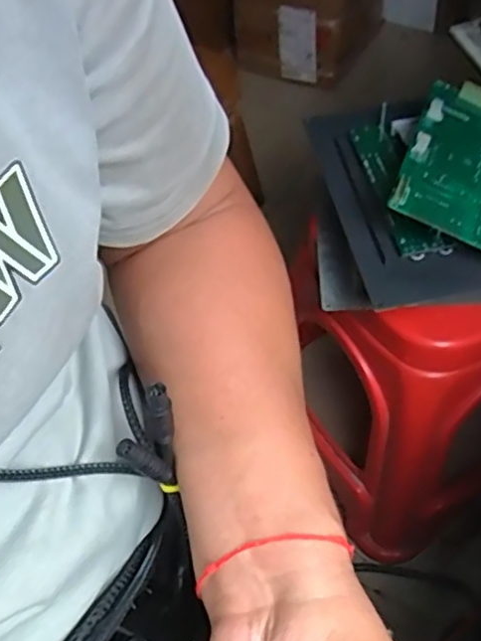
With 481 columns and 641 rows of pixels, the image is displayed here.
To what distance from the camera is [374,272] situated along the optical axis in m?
0.63

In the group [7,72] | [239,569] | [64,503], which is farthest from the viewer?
[64,503]

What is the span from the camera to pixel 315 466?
0.914 ft

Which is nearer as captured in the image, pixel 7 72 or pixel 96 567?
pixel 7 72

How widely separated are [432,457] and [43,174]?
692 mm

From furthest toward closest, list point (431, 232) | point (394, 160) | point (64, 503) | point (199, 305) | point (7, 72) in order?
point (394, 160) > point (431, 232) > point (199, 305) > point (64, 503) > point (7, 72)

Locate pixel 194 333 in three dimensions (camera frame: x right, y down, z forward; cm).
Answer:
(-2.1, 0.7, 30.4)

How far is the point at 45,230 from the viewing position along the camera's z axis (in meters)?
0.23

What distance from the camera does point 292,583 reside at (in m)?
0.24

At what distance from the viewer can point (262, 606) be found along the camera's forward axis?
9.35 inches

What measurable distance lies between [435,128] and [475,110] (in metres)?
0.05

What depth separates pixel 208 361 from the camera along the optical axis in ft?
0.98

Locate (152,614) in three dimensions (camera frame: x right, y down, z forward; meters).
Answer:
(-0.047, 0.157, 0.332)

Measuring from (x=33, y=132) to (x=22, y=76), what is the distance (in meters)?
0.02

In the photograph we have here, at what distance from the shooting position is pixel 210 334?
30.0 cm

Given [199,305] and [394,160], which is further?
[394,160]

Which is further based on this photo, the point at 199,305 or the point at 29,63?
the point at 199,305

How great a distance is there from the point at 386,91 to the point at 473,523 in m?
1.18

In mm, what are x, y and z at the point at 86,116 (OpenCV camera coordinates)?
(-53, -69, 238)

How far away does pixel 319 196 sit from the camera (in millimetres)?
741

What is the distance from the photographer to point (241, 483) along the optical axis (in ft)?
0.89

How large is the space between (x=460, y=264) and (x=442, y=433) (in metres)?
0.23

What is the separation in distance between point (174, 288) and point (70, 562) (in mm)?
133
